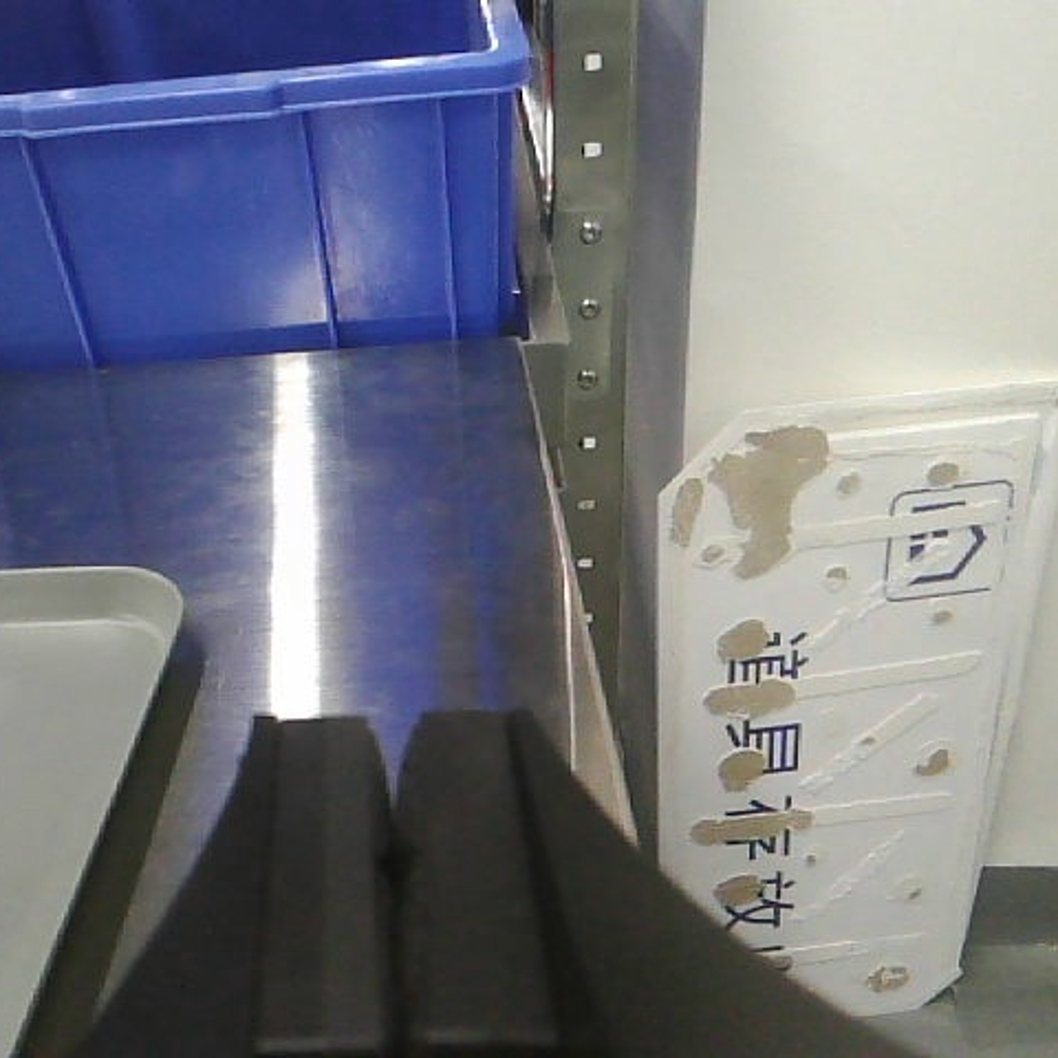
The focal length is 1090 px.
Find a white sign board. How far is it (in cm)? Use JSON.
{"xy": [849, 549], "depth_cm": 84.9}
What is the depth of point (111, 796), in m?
0.289
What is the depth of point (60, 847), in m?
0.290
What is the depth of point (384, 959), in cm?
7.8
